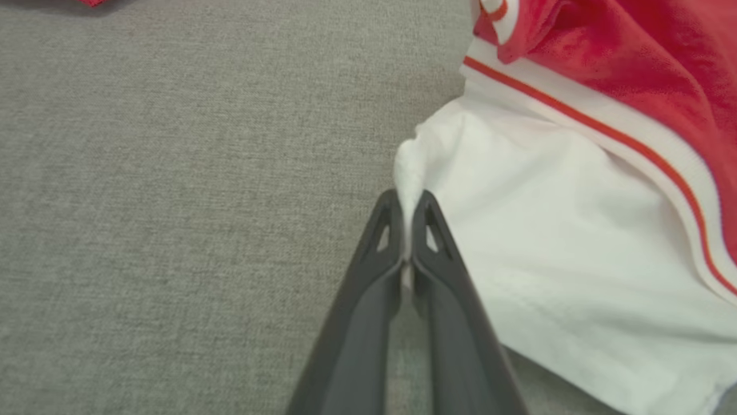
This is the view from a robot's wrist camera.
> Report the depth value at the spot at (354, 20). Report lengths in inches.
about 9 in
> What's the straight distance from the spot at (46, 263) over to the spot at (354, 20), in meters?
about 0.18 m
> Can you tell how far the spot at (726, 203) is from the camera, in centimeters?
about 12 cm
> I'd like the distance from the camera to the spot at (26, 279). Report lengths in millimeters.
about 127 mm
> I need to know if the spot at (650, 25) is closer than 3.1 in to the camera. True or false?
false
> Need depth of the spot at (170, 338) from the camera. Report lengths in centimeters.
about 12 cm
